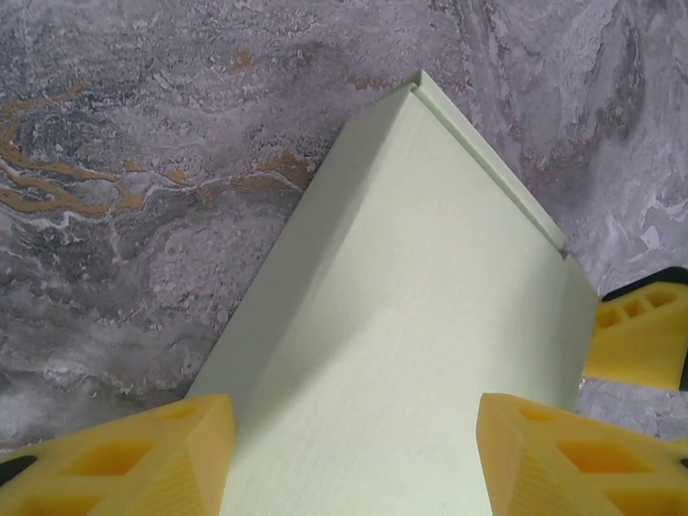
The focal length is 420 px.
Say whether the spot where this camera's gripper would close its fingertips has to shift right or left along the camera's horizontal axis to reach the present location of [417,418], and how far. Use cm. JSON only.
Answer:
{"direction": "right", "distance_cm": 1.9}

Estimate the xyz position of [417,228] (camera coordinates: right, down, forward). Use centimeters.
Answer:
(2.1, -0.9, 13.0)

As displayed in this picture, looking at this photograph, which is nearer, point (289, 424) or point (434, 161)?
point (289, 424)

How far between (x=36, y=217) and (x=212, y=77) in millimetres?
68

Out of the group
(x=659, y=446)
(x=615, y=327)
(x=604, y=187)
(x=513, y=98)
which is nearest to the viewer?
(x=659, y=446)

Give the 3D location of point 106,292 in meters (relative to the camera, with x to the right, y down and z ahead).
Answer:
(-0.069, 0.010, 0.119)

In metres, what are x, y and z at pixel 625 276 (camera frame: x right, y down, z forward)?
(0.202, 0.013, 0.307)

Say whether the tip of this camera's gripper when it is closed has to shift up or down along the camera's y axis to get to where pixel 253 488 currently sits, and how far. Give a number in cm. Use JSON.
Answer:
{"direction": "down", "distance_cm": 1.7}

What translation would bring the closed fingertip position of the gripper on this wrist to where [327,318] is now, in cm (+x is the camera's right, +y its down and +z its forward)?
(-0.7, -1.9, 1.6)

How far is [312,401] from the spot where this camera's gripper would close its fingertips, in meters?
0.016

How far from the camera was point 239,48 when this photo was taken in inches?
5.71

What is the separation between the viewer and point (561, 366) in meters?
0.176

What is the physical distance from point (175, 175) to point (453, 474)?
0.129 metres

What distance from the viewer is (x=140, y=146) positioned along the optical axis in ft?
0.412

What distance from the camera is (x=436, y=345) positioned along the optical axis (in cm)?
13.2

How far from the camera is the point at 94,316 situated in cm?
11.7

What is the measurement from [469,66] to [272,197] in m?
0.135

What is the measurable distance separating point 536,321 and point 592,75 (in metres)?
0.222

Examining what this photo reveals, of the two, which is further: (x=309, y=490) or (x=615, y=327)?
(x=615, y=327)

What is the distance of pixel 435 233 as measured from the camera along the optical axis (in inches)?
5.28

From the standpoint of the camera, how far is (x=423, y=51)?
197mm

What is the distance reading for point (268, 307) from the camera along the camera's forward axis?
120mm

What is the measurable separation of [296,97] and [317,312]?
0.089m

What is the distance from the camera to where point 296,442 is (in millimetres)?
102

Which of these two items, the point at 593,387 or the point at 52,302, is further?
the point at 593,387

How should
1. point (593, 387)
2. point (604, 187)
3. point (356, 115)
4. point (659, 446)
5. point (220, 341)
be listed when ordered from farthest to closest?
point (604, 187) > point (593, 387) > point (356, 115) > point (220, 341) > point (659, 446)

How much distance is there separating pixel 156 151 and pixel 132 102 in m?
0.015
